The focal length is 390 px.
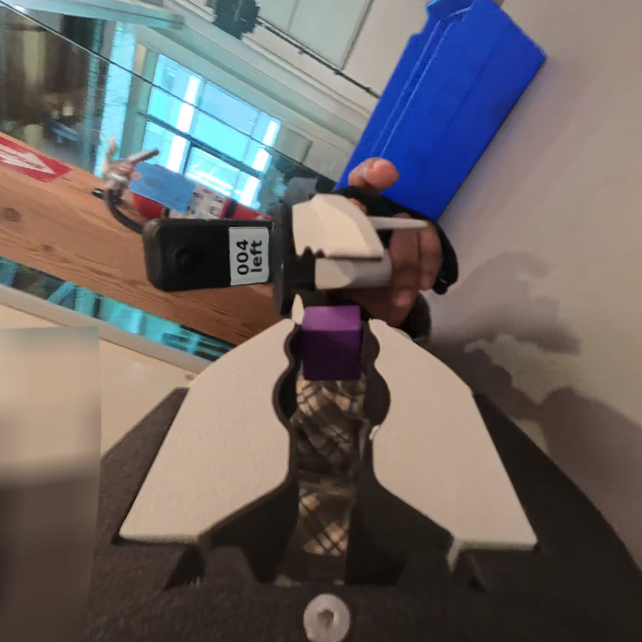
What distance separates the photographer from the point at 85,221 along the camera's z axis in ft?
2.511

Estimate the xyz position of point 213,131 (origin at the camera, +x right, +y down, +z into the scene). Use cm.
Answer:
(-123.1, -215.6, 473.3)

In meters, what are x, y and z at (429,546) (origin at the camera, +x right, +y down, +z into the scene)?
(0.018, 0.038, 0.061)

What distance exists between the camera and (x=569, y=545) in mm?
58

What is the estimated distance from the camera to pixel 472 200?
41.8 cm

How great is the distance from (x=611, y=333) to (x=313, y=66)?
495.5 cm

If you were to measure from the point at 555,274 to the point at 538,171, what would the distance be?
117 millimetres

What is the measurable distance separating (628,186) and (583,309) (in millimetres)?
81

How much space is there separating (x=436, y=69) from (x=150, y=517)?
0.446 metres

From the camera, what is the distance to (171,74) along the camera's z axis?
4490mm

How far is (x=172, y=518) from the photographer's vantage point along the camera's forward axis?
63 millimetres

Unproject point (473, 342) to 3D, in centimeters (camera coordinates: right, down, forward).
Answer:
(12.6, 2.0, 31.2)

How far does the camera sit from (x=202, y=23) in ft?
13.696

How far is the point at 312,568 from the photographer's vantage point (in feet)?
1.103

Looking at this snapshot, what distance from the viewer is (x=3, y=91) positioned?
2971 mm

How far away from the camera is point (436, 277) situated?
25.3 centimetres

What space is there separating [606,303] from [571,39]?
293 millimetres
